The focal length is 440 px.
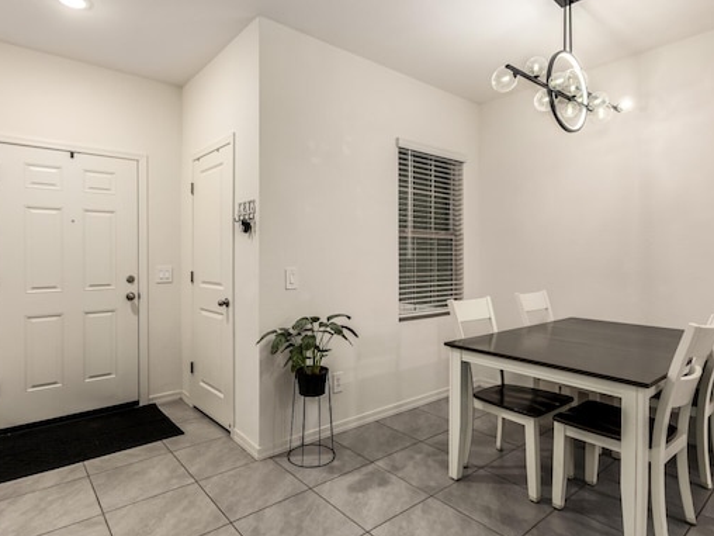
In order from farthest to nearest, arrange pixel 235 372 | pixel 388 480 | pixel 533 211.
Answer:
pixel 533 211, pixel 235 372, pixel 388 480

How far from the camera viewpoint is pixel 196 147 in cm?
349

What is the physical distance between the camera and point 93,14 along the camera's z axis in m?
2.59

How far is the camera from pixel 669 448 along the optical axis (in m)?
1.94

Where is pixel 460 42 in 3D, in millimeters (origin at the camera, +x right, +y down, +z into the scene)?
(727, -1591, 3076)

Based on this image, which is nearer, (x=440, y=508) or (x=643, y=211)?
(x=440, y=508)

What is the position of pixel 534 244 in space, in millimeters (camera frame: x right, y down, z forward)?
(1555, -213, 3898)

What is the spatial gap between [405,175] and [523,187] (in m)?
1.15

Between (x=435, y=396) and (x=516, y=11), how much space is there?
293 centimetres

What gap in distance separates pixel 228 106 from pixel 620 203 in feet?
9.79

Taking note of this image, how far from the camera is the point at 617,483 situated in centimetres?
244

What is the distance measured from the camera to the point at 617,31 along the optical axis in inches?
116

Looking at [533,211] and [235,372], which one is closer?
[235,372]

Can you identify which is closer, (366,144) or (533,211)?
(366,144)

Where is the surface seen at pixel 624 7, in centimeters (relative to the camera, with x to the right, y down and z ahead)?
(161, -157, 265)

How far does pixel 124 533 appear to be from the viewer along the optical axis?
1.96m

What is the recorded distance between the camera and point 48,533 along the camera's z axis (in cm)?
195

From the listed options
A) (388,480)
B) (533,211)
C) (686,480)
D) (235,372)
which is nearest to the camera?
(686,480)

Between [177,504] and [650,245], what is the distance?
3.45 meters

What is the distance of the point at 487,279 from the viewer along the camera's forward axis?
4269 millimetres

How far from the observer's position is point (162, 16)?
2.63 m

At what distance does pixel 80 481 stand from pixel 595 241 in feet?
12.6

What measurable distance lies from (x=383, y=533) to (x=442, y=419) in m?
1.49
